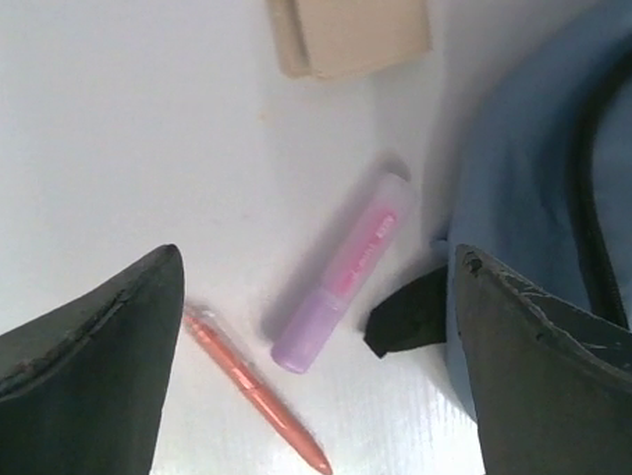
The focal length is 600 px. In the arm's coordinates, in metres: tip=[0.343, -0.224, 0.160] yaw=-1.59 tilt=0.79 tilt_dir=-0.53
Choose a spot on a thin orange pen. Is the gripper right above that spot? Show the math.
Thin orange pen: pixel (203, 330)
Spot straight below the gripper: (179, 165)
Offset right in the image ≈ 0.008 m
Offset up in the image ≈ -0.084 m
Image right, in the arm's axes = (cos(yaw), sin(yaw)) = (cos(-1.59), sin(-1.59)) = (-0.019, -1.000)
Image up, in the arm's axes = (-sin(yaw), cos(yaw)) = (1.000, -0.019)
Move = offset right × image right + offset up × image up = 0.008 × (-0.019, -1.000) + (-0.084) × (1.000, -0.019) = (-0.084, -0.006) m
Goal = tip + move = (0.343, -0.224) + (-0.084, -0.006) = (0.259, -0.230) m
Distance to move = √((-0.084)² + (-0.006)²) = 0.084 m
Lined up (within 0.02 m)? 0.084 ≥ 0.02, so no
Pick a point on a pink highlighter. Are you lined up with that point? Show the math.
Pink highlighter: pixel (313, 322)
Spot straight below the gripper: (179, 165)
Offset right in the image ≈ 0.063 m
Offset up in the image ≈ -0.086 m
Image right, in the arm's axes = (cos(yaw), sin(yaw)) = (cos(-1.59), sin(-1.59)) = (-0.019, -1.000)
Image up, in the arm's axes = (-sin(yaw), cos(yaw)) = (1.000, -0.019)
Move = offset right × image right + offset up × image up = 0.063 × (-0.019, -1.000) + (-0.086) × (1.000, -0.019) = (-0.087, -0.061) m
Goal = tip + move = (0.343, -0.224) + (-0.087, -0.061) = (0.256, -0.285) m
Distance to move = √((-0.087)² + (-0.061)²) = 0.106 m
Lined up (within 0.02 m)? 0.106 ≥ 0.02, so no
